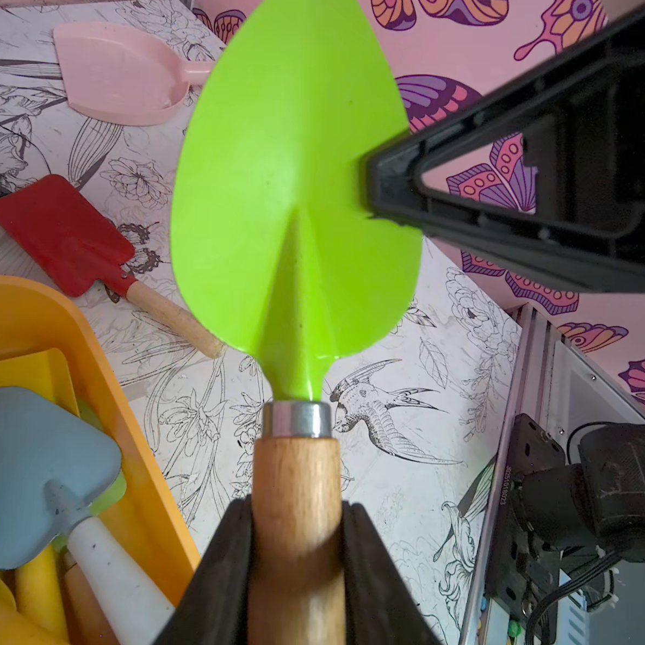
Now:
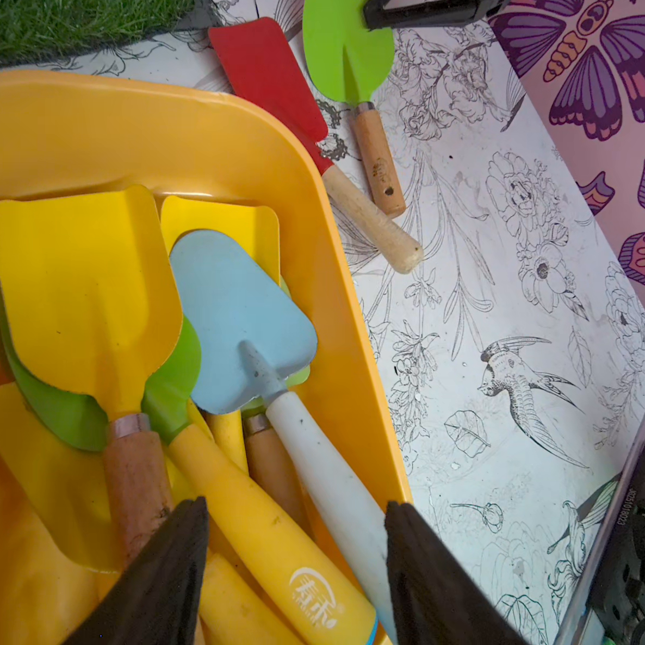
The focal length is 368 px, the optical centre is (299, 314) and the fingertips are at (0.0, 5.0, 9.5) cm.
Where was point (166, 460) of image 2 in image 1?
out of view
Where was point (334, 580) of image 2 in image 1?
out of view
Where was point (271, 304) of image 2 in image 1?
[71, 436]
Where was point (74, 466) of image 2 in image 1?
out of view
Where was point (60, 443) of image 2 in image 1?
out of view
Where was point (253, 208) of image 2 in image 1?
[44, 352]
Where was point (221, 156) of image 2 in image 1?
out of view
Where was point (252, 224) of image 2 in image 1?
[46, 366]
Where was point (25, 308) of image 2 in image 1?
out of view
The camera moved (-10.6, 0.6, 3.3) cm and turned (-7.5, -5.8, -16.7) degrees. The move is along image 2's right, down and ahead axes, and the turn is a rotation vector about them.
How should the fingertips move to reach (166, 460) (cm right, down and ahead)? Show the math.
Match in image 1: out of view, so can't triangulate
Depth by eye ≈ 15.3 cm
Right of the camera ≈ -5.5 cm
Down from the camera ≈ 5.7 cm
Offset = (right, down, depth) - fingertips = (-5.5, 5.7, 15.3) - (0.0, 5.0, 9.5) = (-5.5, 0.7, 5.8) cm
Between the fingers? no
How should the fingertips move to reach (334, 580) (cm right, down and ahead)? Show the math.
Match in image 1: out of view, so can't triangulate
Depth by eye ≈ 13.7 cm
Right of the camera ≈ 1.3 cm
Down from the camera ≈ 9.3 cm
Offset = (right, down, depth) - fingertips = (1.3, 9.3, 13.7) - (0.0, 5.0, 9.5) = (1.3, 4.3, 4.2) cm
Between the fingers? no
